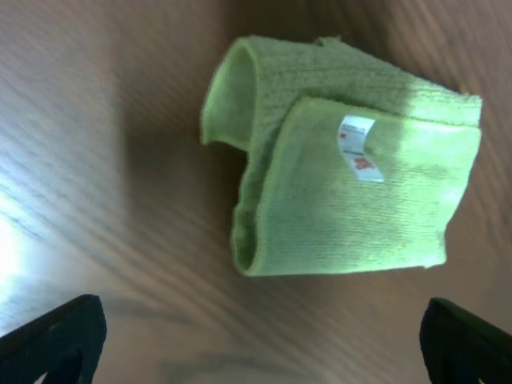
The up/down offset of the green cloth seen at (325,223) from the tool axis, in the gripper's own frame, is 24 mm down.
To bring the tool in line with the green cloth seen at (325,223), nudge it right.
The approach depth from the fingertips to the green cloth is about 88 mm.
